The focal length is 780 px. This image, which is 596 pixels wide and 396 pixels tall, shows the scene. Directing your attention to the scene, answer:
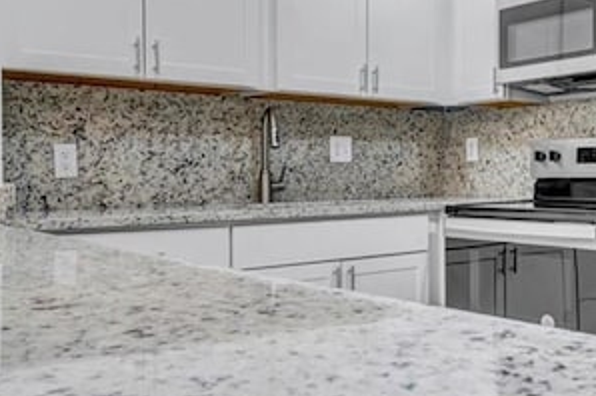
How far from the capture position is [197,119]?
3.37 m

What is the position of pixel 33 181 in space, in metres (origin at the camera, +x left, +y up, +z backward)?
(0.97, 0.06, -3.04)

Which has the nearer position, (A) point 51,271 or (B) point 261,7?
(A) point 51,271

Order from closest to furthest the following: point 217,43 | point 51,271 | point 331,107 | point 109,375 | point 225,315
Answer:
point 109,375, point 225,315, point 51,271, point 217,43, point 331,107

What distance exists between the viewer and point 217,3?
3.02 m

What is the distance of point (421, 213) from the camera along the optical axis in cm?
327

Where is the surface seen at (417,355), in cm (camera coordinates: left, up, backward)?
(-9, -11, -55)

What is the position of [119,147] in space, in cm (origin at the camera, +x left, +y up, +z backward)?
(70, 20, -320)

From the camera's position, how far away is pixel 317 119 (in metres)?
3.69

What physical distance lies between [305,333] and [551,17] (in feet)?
9.04

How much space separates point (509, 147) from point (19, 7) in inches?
88.6

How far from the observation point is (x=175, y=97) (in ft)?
10.9

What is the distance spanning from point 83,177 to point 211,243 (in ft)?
2.36

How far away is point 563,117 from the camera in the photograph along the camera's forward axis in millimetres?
3472

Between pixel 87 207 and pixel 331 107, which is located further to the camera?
pixel 331 107

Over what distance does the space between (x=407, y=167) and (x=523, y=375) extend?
140 inches

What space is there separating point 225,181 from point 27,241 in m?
1.92

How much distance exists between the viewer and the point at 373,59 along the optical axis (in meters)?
3.46

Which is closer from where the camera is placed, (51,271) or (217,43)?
(51,271)

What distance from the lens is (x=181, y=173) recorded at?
3330 millimetres

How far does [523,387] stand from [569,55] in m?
2.75

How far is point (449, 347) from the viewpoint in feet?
1.87

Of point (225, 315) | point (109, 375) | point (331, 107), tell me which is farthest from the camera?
point (331, 107)
